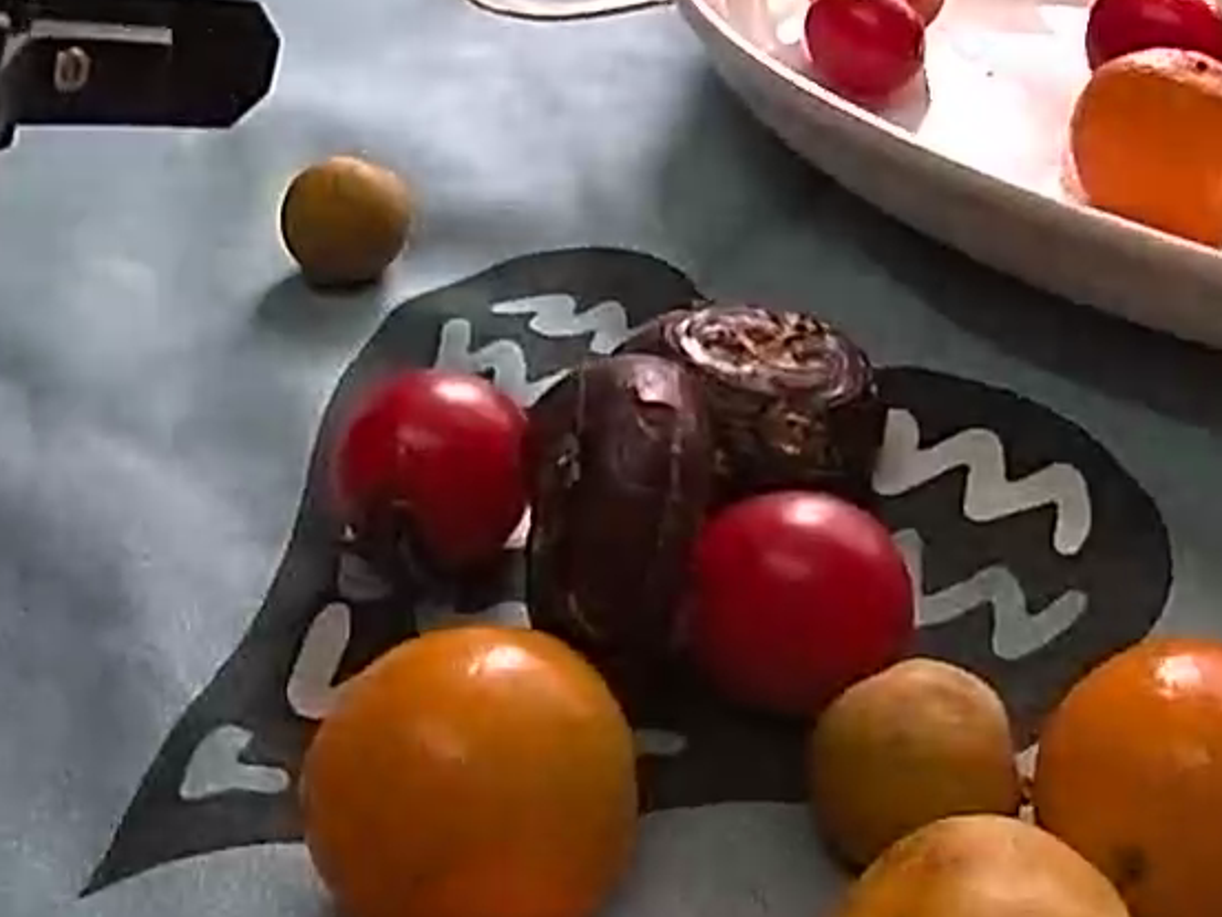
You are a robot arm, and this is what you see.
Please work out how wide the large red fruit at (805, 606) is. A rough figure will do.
3 centimetres

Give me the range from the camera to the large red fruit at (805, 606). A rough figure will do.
17 centimetres

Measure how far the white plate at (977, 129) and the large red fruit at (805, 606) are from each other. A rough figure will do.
18 centimetres

